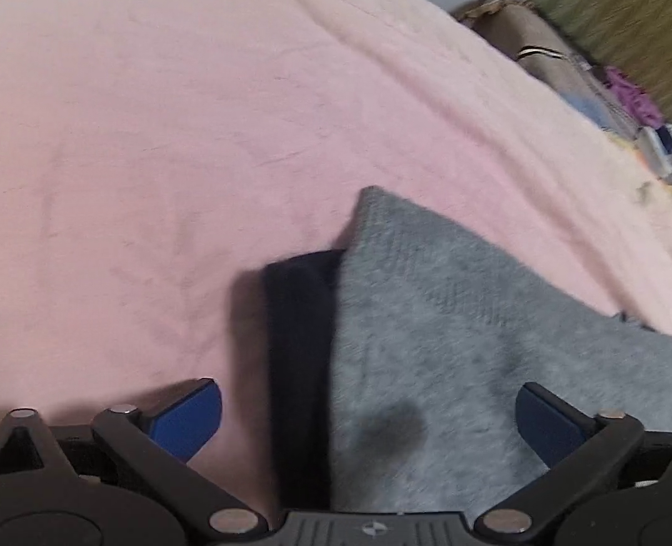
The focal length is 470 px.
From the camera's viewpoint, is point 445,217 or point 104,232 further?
point 445,217

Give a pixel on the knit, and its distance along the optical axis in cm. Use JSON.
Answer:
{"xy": [472, 346], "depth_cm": 20.0}

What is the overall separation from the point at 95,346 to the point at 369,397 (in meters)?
0.094

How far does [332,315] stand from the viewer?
6.67 inches

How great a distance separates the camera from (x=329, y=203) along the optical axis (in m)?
0.201

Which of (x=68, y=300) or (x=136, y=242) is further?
(x=136, y=242)

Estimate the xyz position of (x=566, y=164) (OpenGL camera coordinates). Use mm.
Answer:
(231, 111, -414)

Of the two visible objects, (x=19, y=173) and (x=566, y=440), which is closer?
(x=566, y=440)

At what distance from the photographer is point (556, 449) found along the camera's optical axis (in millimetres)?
104

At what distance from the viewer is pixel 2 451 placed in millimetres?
74

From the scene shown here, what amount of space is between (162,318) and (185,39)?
15.6cm

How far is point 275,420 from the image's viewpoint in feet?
0.458

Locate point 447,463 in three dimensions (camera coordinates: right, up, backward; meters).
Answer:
(0.042, -0.073, -0.162)

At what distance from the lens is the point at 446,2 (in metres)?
1.232

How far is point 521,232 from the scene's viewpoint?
0.283 m

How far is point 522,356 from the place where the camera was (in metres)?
0.216

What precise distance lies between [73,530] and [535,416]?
0.115 meters

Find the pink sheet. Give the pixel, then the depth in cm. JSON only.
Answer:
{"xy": [98, 107], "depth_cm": 16.4}

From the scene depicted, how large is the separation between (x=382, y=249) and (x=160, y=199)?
0.320 feet
